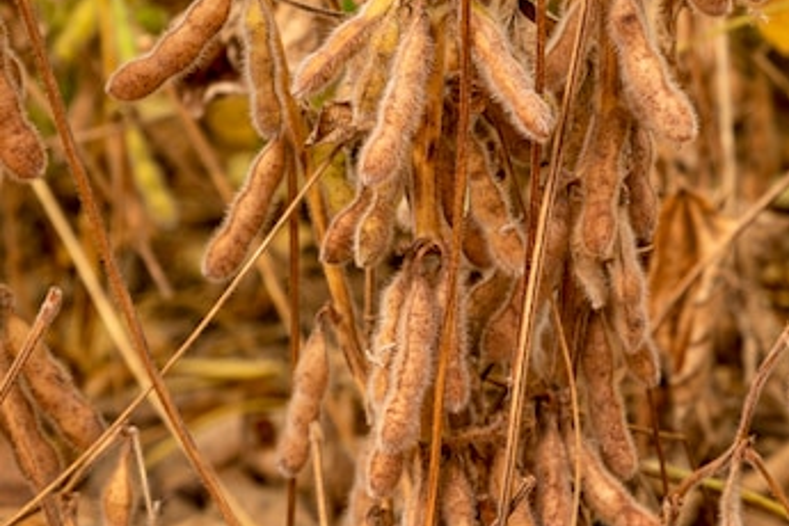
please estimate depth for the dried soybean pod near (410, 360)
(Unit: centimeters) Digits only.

60.4

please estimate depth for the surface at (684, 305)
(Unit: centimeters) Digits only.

82.0

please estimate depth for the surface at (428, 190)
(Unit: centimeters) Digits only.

62.1

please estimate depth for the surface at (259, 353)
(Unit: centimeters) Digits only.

109.5

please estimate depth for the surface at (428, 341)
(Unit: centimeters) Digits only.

60.6

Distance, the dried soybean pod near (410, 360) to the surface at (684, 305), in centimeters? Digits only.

22.9

